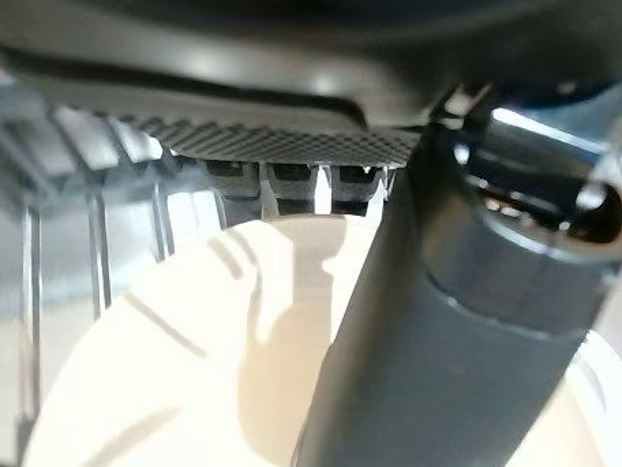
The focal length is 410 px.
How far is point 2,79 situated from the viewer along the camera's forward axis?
17.8 centimetres

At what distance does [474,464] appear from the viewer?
0.059 metres

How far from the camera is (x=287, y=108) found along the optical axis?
58 millimetres

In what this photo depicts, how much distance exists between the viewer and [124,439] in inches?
5.74

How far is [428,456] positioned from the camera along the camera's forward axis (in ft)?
0.195

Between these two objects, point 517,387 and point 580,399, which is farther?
point 580,399

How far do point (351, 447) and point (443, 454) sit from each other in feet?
0.050

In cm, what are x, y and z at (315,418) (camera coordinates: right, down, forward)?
(0.1, 3.3, 7.1)

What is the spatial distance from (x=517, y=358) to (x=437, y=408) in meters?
0.014

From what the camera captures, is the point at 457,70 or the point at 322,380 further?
the point at 322,380

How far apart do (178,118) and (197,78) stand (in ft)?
0.039

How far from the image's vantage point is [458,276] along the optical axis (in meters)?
0.049

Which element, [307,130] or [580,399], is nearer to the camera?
[307,130]

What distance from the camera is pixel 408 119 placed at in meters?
0.059

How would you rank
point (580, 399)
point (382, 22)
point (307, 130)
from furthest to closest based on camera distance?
point (580, 399), point (307, 130), point (382, 22)

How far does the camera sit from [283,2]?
0.045 m

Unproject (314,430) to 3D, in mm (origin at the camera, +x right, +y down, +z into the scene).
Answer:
(0, 36, 72)

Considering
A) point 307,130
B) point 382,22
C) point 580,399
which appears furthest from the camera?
point 580,399

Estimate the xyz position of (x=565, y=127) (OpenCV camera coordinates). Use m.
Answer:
(0.031, -0.013, 0.050)

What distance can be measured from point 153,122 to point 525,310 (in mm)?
58

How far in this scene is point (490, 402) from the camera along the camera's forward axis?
54 millimetres

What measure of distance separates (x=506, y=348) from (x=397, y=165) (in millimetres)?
47

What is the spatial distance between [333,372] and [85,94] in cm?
5.1
